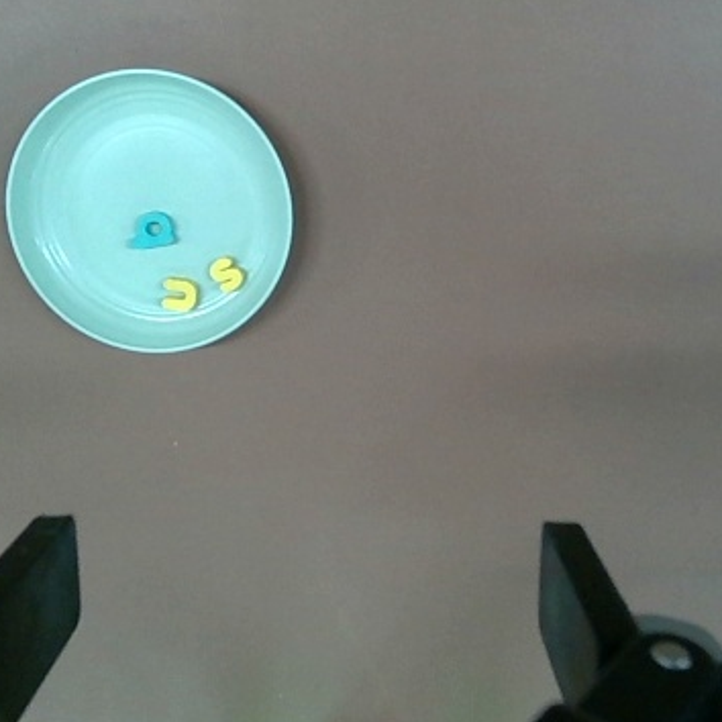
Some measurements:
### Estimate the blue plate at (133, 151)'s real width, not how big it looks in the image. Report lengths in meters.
Approximately 0.20 meters

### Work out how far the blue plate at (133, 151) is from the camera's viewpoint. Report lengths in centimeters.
Approximately 55 centimeters

